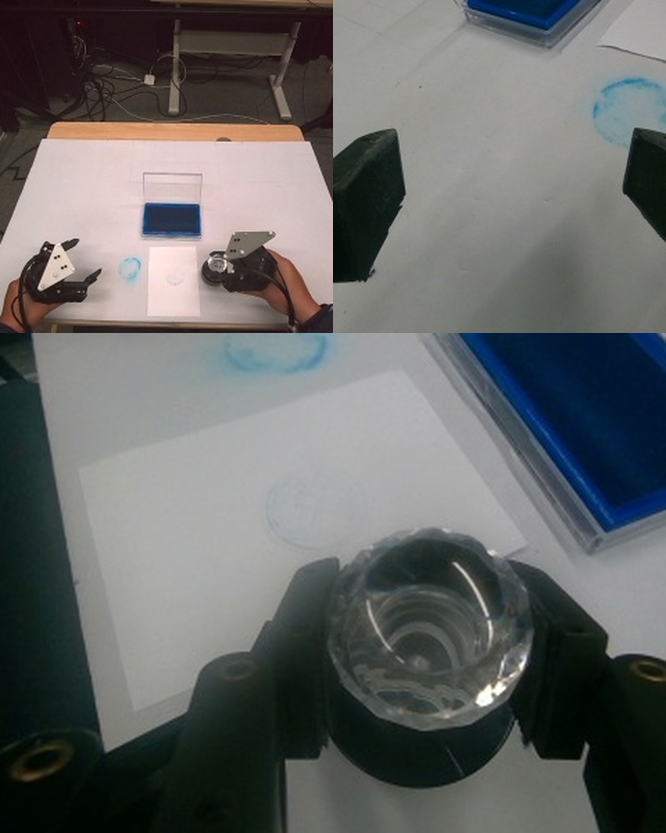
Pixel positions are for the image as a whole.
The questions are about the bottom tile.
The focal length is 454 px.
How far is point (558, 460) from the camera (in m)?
0.174
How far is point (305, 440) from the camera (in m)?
0.191
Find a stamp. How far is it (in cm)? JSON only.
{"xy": [430, 623], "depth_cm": 8.9}
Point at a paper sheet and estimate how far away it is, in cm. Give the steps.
Position in the image: (198, 521)
Endpoints: (107, 591), (455, 442)
Apparent size = √((455 − 107)² + (591 − 442)²) = 379 px
True size ≈ 14.7 cm
Distance = focal length × true size ÷ apparent size = 454 × 14.7 ÷ 379 = 17.6 cm
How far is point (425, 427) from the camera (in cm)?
19.6
